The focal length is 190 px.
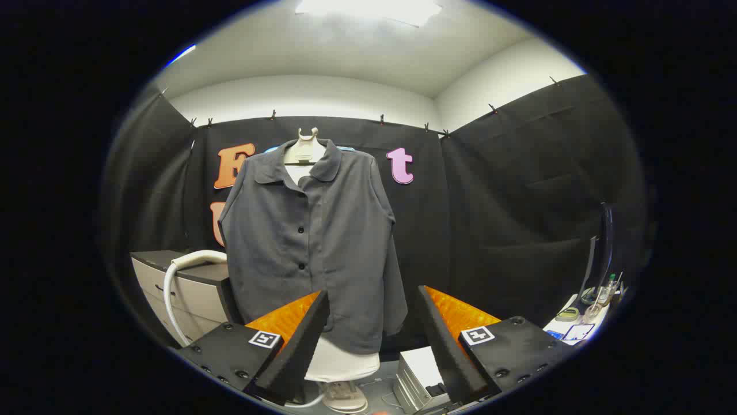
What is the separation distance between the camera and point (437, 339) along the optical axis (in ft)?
0.251

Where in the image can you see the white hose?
(167, 292)

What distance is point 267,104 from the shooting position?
139.7 cm

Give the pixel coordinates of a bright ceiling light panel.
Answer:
(368,10)

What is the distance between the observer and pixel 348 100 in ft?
5.540

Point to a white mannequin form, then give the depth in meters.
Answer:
(305, 148), 0.492 meters

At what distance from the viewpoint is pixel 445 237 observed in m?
1.257

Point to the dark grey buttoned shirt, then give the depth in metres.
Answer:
(314,242), 0.418 metres

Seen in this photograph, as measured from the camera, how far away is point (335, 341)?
381 mm

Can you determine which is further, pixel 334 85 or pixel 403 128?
pixel 334 85

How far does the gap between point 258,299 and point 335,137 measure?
44.14 inches

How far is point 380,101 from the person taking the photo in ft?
5.946

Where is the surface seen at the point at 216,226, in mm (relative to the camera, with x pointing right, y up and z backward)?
(-961, -83, -863)

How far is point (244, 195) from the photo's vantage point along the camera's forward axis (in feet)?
1.331

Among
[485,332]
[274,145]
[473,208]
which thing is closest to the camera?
[485,332]

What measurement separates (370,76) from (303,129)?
60.88 inches

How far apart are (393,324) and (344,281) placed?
9.84 inches

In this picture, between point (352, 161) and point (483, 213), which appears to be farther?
point (483, 213)

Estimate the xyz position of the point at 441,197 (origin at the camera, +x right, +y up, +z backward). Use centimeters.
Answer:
(49.6, 14.0, -128.8)

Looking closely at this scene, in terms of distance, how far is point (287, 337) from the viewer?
7.1 cm

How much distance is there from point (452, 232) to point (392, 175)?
24.72 inches
